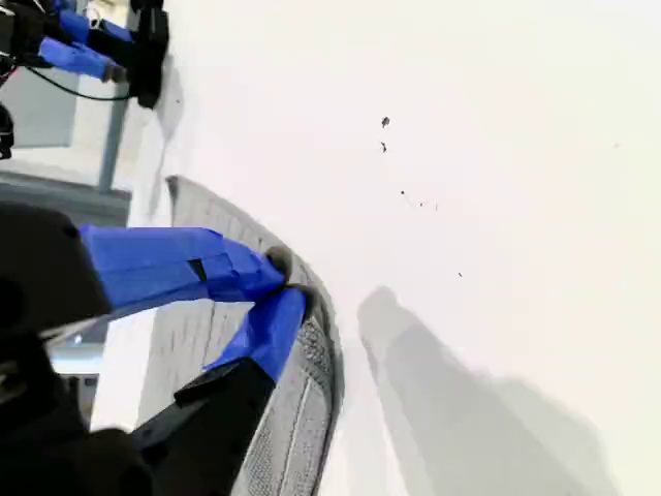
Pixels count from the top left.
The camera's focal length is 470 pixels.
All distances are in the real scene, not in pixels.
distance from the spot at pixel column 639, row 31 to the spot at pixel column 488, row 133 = 1.5 in.
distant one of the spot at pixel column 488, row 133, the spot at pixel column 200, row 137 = The spot at pixel column 200, row 137.
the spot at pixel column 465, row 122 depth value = 4.9 in.
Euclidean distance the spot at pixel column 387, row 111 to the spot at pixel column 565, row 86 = 2.4 in.
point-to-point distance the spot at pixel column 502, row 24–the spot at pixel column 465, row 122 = 1.0 in.
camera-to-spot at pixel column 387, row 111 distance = 6.0 in.
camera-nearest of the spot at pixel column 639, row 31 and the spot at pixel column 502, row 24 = The spot at pixel column 639, row 31.
